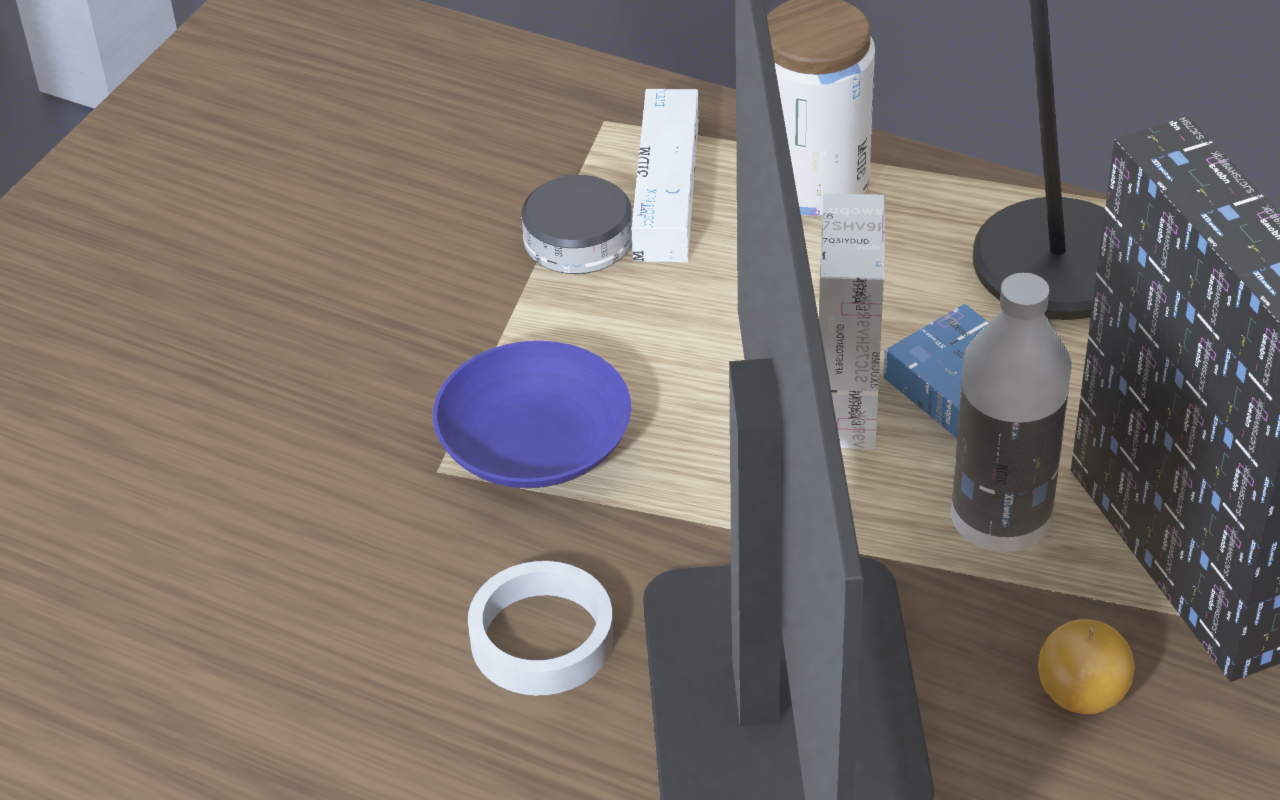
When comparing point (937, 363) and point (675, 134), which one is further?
point (675, 134)

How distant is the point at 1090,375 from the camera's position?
1.637 m

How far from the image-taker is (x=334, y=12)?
83.85 inches

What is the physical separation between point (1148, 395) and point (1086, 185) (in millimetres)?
1497

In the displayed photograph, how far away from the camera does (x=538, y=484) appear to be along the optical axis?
66.27 inches

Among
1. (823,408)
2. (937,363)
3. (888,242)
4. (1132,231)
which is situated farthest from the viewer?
(888,242)

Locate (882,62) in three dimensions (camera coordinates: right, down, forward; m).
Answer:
(0.318, -0.443, 3.211)

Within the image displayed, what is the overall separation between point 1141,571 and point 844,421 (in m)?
0.230

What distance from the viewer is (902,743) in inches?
60.67

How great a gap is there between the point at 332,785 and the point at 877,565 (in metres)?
0.391

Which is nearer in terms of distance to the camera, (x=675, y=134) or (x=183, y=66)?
(x=675, y=134)

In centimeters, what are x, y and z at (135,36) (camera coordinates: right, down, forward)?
(-65.4, -47.1, 317.1)

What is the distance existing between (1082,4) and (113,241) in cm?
174.3

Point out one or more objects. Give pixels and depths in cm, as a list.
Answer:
- box (665,176): 190.3 cm

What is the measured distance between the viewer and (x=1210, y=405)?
4.890 ft

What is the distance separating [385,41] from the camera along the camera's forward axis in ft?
6.882

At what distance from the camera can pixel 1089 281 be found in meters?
1.826

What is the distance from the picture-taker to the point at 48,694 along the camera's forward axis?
1605 mm
